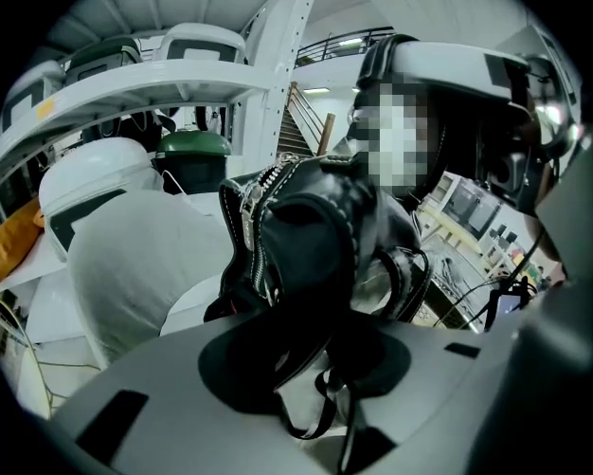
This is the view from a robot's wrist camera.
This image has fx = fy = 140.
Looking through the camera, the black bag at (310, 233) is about 8.9 centimetres away.
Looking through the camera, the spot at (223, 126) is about 68.4 centimetres away.
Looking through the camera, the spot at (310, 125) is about 359.6 centimetres away.
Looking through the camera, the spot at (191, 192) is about 49.3 centimetres away.
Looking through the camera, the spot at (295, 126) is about 376.0 centimetres away.
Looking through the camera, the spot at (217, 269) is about 37.0 centimetres away.
